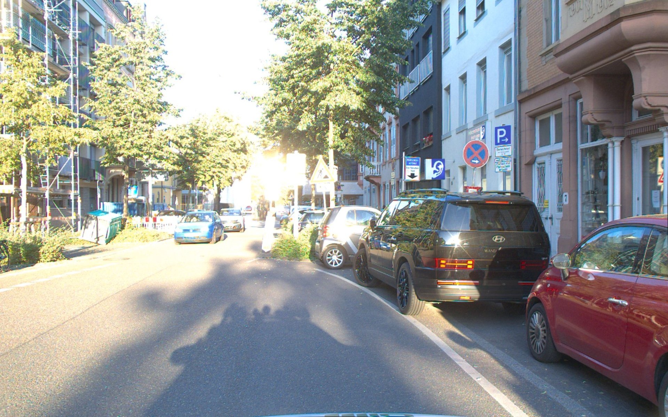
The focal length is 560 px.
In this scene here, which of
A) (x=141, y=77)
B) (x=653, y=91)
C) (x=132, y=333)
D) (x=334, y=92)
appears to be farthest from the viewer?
(x=141, y=77)

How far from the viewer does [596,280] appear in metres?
4.79

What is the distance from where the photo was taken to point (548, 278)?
19.0ft

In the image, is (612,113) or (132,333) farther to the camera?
(612,113)

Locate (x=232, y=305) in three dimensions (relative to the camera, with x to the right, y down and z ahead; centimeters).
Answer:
(-164, 148, 862)

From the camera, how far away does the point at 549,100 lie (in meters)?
14.5

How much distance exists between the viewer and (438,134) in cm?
2466

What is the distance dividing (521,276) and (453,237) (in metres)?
1.10

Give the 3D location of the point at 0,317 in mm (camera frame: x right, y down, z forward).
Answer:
(-4744, 1503, 7870)

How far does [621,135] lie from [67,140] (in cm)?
1465

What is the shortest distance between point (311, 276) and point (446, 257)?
5.59 metres

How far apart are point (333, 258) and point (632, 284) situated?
33.1 ft

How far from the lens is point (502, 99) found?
18.1 metres

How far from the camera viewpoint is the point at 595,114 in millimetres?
10941

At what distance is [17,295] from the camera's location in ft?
32.4

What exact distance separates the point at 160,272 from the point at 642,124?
34.2ft

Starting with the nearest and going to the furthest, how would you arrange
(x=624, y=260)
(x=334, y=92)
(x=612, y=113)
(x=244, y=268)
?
(x=624, y=260)
(x=612, y=113)
(x=244, y=268)
(x=334, y=92)

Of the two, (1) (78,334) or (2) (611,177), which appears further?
(2) (611,177)

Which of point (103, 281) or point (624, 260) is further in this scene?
point (103, 281)

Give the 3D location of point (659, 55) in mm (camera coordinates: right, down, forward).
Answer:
(5211, -2320, 9151)

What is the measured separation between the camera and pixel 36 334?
21.9 ft

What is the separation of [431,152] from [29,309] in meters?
20.0

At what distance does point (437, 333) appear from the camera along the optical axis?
686 centimetres
